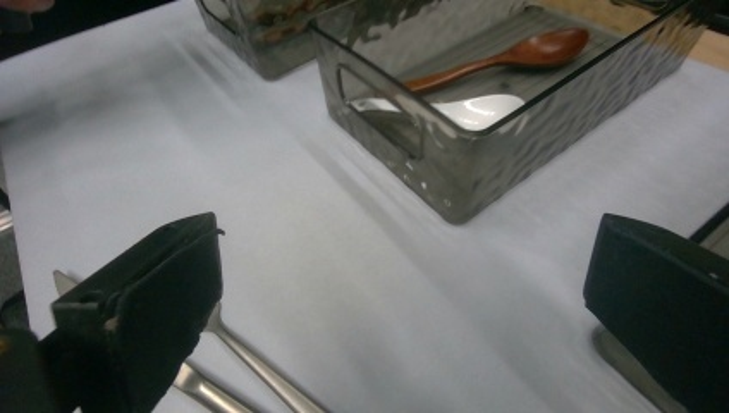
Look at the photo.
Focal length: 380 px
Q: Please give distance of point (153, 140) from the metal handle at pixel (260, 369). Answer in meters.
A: 0.215 m.
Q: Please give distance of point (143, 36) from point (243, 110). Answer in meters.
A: 0.204 m.
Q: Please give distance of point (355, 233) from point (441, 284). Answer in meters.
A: 0.061 m.
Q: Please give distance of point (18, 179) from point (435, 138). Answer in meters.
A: 0.326 m.
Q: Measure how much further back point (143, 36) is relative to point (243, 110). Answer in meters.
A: 0.097 m.
